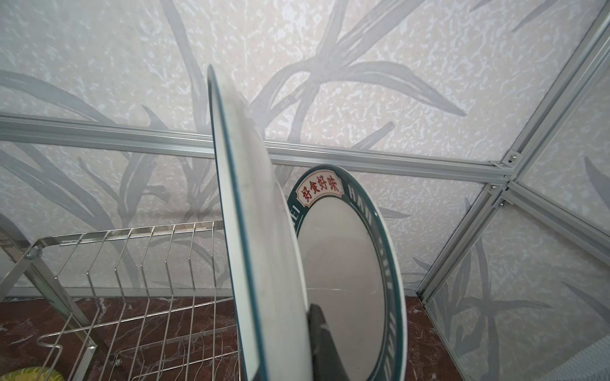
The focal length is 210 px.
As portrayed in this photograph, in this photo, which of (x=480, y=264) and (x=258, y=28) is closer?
(x=258, y=28)

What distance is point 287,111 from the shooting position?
36.9cm

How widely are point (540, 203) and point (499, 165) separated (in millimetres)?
87

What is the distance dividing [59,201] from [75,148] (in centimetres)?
13.2

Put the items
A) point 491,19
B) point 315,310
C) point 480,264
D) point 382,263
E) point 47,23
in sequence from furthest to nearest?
point 480,264, point 491,19, point 47,23, point 382,263, point 315,310

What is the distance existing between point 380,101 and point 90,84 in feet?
1.505

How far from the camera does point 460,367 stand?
0.494m

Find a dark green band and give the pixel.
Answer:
(398, 305)

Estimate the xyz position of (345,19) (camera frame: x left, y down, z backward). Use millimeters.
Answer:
(-69, -233, -308)

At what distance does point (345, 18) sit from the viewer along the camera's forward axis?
308 millimetres

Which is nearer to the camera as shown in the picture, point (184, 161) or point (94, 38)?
point (94, 38)

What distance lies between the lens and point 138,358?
1.404ft

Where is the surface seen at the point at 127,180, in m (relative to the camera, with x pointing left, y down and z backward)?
(0.324, -0.021, -0.411)

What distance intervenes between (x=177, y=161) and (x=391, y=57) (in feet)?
1.326

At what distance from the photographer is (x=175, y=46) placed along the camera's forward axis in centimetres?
30.9

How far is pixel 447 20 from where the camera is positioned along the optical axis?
31.8 cm

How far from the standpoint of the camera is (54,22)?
28.5 centimetres

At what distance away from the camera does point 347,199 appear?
17.7 centimetres
